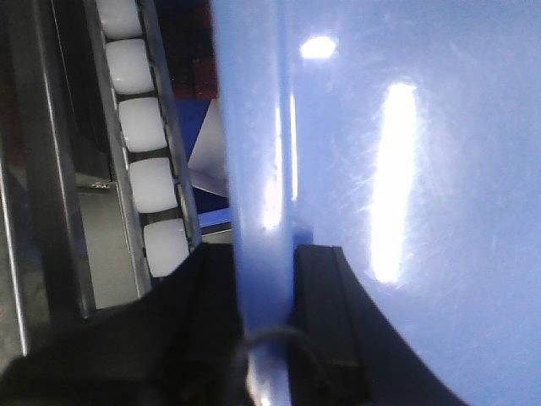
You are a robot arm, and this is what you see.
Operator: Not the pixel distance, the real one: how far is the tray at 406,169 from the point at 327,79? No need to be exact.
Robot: 0.04 meters
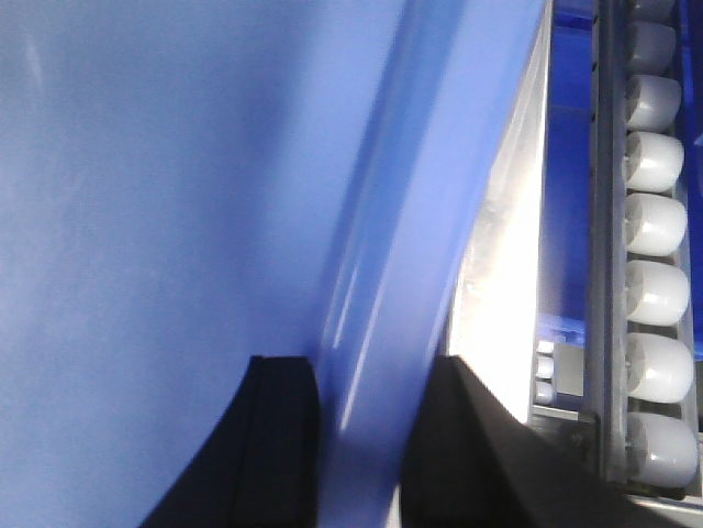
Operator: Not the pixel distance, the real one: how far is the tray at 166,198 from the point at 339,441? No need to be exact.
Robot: 0.10 meters
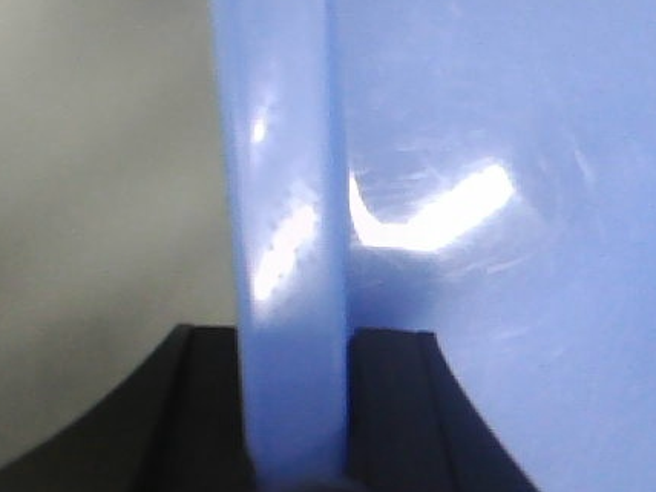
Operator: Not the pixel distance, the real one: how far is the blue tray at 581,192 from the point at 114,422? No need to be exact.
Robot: 0.10 meters
